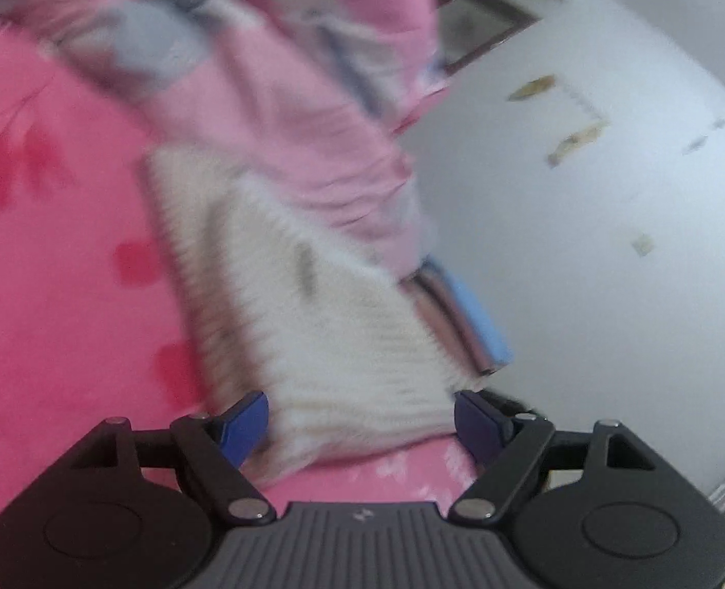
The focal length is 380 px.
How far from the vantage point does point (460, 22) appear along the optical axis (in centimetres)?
212.0

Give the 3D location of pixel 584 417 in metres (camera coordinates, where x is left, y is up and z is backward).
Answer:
(-0.985, -0.537, -1.431)

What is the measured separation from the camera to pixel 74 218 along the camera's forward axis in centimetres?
19.0

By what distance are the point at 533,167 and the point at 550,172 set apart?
0.090 meters

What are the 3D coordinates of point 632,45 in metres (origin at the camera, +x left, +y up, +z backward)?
(-1.557, 1.463, -1.443)

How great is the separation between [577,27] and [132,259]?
8.456 feet

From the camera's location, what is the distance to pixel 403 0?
1.700 ft

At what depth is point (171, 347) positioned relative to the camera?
0.204 metres

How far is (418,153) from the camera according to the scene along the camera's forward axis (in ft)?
6.641

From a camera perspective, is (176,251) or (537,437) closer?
(537,437)

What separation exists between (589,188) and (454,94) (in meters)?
0.954

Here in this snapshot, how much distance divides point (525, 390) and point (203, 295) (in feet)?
5.356

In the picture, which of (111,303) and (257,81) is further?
(257,81)

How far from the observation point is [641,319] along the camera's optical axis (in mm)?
1370

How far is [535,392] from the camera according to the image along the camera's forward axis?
1553 millimetres

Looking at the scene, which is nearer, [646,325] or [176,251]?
[176,251]

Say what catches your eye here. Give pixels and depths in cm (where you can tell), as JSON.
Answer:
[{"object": "cream-white ribbed knitted garment", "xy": [318, 326]}, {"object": "white floor", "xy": [590, 213], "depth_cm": 153.8}]

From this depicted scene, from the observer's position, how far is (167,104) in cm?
34.2
